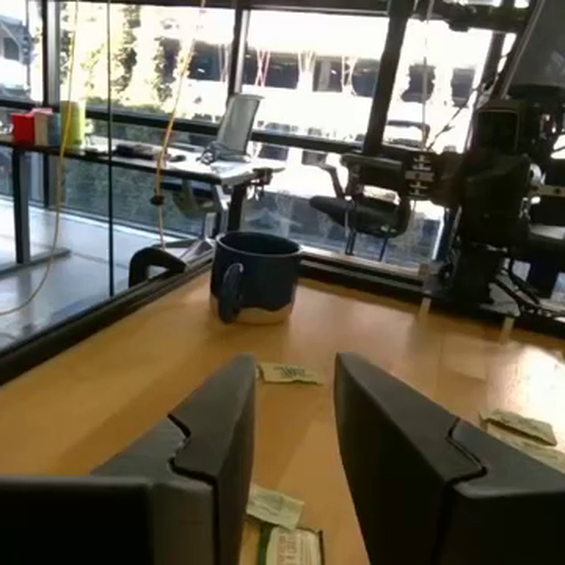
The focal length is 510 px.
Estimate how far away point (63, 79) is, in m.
3.653
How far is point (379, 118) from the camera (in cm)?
129.9
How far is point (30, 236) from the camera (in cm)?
361.1
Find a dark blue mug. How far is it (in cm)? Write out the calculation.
Pixel: (255, 269)
Endpoints: (212, 277), (297, 277)
Size in the image = 297 − 212 = 85 px
True size ≈ 9.9 cm
Distance = focal length × true size / size in the image = 510 × 9.9 / 85 = 59.4 cm
